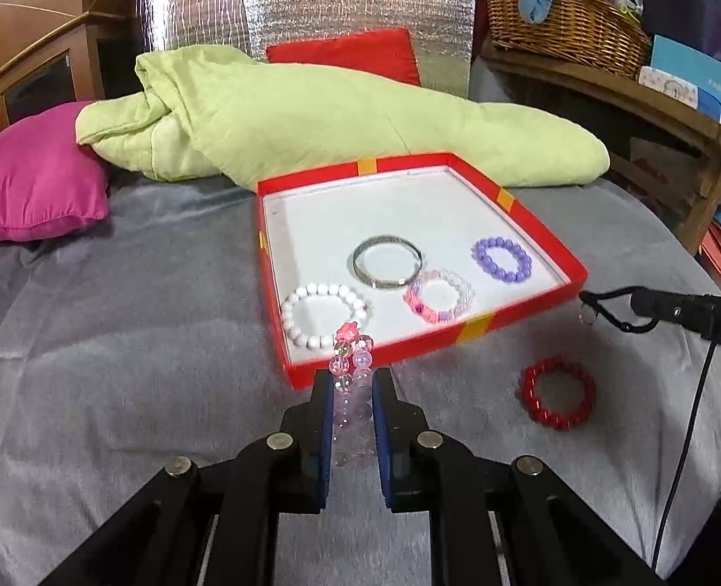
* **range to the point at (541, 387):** 201 millimeters.
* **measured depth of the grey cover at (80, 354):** 210 millimeters.
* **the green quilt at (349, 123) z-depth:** 369 millimeters.
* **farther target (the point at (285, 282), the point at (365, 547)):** The point at (285, 282).
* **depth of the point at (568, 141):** 429 millimeters.
